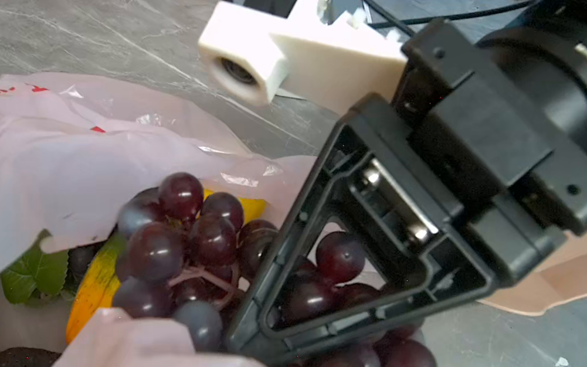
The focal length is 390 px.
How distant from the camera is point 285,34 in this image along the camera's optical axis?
148 mm

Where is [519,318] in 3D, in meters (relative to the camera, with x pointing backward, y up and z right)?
(-0.361, -0.116, 0.206)

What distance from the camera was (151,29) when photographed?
0.53 m

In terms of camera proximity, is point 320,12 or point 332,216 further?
point 320,12

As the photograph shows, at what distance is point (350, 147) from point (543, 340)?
0.34 metres

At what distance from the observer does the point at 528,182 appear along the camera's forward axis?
4.14 inches

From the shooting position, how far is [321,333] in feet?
0.39

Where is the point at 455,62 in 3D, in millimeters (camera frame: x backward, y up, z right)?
(-109, 29, 42)

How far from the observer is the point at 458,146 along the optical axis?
105mm

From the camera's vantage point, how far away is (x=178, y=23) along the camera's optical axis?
0.55 metres

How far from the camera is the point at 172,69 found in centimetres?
48.1

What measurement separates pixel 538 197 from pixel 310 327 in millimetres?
70

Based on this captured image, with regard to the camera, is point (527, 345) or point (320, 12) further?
point (527, 345)

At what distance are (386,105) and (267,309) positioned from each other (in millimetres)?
69

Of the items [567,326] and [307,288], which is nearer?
[307,288]

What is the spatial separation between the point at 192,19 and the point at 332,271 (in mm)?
510

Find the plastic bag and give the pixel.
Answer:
(25, 168)

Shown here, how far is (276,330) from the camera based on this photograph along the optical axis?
0.12 metres
